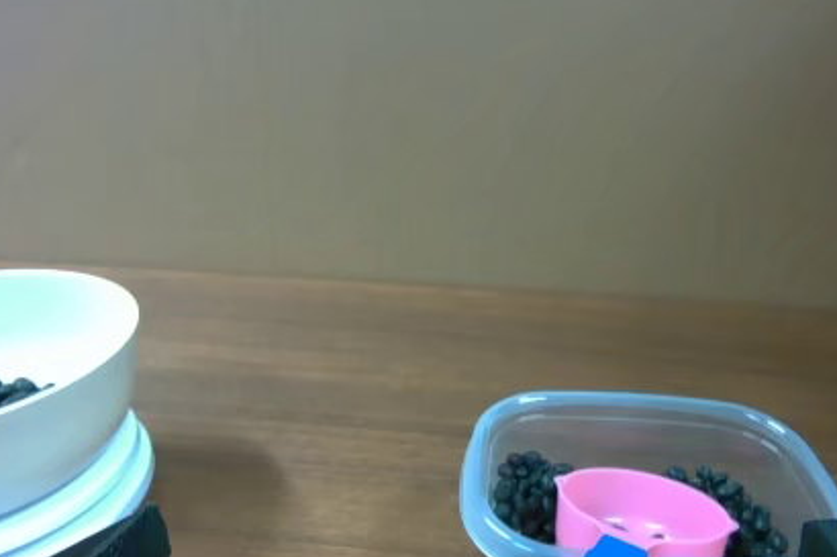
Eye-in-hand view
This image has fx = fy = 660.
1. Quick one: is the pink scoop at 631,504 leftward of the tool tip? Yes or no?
No.
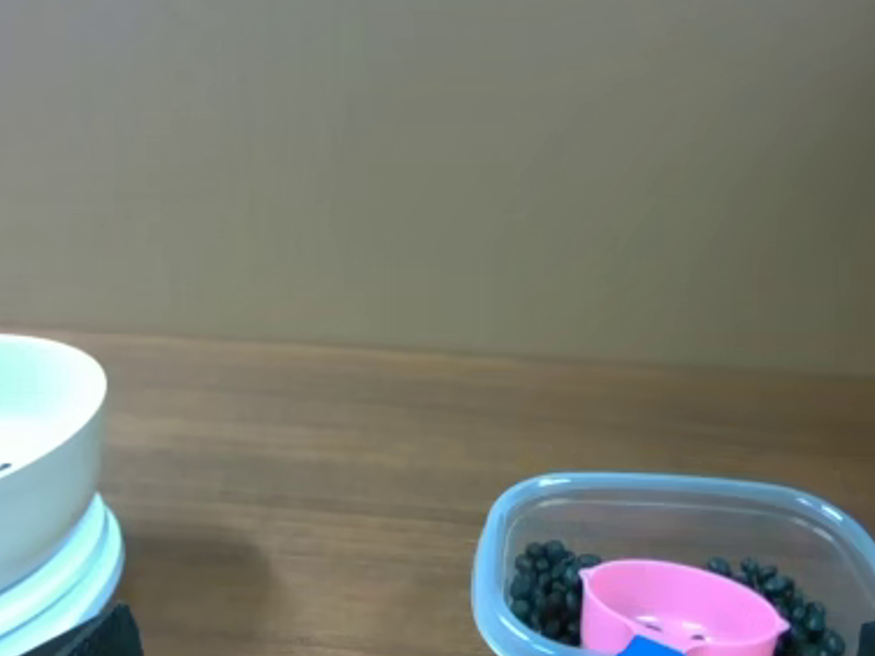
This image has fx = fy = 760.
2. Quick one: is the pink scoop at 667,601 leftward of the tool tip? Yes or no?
No.
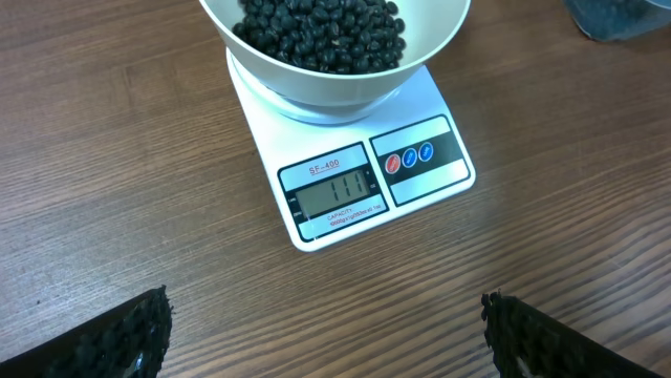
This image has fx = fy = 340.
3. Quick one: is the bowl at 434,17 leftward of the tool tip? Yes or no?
No.
